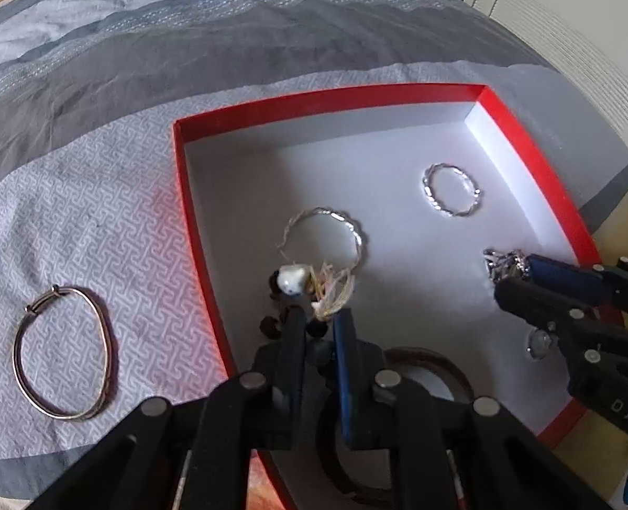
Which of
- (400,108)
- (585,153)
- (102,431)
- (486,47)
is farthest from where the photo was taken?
(486,47)

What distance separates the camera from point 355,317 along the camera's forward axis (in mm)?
144

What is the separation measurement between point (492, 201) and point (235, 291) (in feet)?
0.541

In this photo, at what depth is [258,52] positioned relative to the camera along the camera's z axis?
217mm

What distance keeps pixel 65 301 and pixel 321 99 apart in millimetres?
170

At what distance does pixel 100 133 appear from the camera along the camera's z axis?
166 millimetres

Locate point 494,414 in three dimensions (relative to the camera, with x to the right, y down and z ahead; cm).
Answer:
(4.3, 3.9, 6.2)

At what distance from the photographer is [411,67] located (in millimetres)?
232

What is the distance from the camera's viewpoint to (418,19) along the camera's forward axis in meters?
0.305

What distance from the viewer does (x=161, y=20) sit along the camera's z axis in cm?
24.5

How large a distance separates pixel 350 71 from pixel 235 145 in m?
0.124

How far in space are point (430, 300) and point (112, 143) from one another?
20.8cm

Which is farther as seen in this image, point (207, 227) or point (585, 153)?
point (585, 153)

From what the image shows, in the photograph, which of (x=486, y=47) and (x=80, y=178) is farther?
(x=486, y=47)

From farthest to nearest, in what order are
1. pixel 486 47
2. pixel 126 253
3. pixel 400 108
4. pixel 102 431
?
pixel 486 47, pixel 400 108, pixel 126 253, pixel 102 431

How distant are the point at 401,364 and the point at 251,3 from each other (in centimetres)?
36.7

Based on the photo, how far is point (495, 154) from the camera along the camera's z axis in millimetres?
196

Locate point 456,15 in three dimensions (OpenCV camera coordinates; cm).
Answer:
(21.0, -34.7, 33.9)

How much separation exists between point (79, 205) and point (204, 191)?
0.079 m

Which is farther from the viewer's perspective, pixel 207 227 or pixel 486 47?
pixel 486 47

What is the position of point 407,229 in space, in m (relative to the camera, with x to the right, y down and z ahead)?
(0.050, -0.013, 0.167)

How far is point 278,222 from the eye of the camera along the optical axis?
0.517ft

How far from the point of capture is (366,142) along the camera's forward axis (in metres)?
0.186
